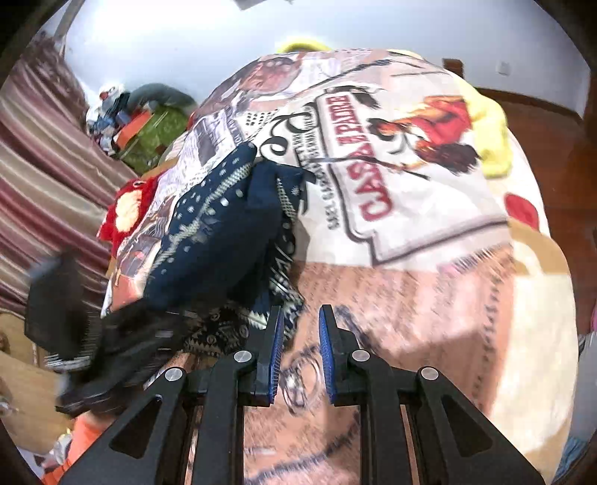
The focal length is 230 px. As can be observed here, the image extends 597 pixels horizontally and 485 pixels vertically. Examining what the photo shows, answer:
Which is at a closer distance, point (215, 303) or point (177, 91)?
point (215, 303)

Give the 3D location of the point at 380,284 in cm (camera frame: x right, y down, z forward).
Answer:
(7.4, 3.1, 20.3)

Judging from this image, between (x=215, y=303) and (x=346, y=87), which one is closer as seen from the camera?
(x=215, y=303)

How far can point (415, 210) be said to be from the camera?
0.669ft

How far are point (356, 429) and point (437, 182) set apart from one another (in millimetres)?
241

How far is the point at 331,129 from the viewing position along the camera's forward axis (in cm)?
28.2

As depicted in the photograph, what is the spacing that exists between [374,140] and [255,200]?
0.547 ft

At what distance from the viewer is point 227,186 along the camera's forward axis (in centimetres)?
25.0

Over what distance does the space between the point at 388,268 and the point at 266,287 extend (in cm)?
11.8

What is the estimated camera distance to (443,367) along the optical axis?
0.138 m

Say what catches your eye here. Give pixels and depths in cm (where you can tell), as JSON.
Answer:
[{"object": "bedspread", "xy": [428, 298], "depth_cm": 17.1}, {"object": "striped curtain", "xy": [44, 168]}]

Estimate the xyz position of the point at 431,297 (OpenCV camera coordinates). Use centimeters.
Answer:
(11.1, 4.0, 16.9)

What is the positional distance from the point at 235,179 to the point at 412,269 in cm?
21.3

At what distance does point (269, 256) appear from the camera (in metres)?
0.228

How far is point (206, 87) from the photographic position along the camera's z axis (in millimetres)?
1222

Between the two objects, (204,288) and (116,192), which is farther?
(116,192)

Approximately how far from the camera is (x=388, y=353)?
0.170 metres

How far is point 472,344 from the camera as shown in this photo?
0.132 metres
